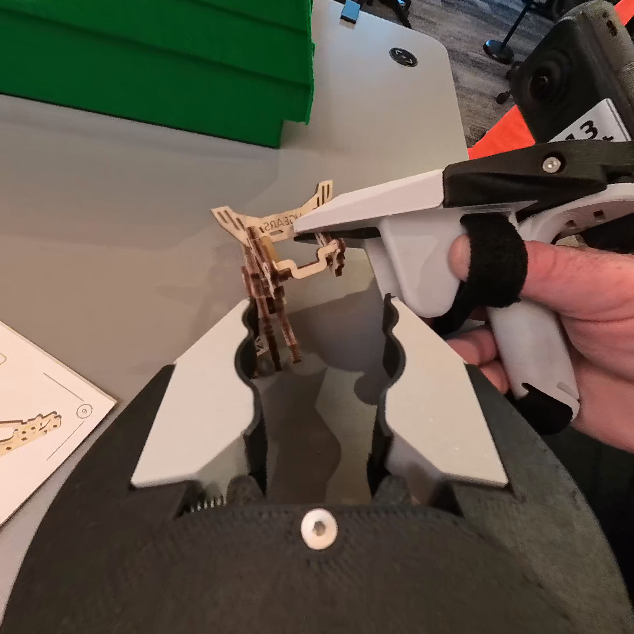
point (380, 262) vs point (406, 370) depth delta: 7 cm
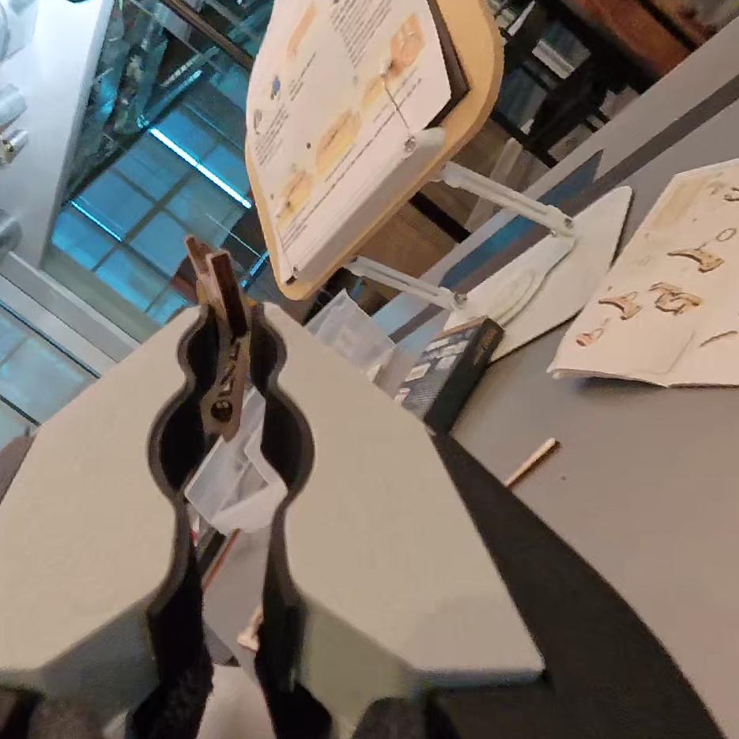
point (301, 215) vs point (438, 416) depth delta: 10 cm
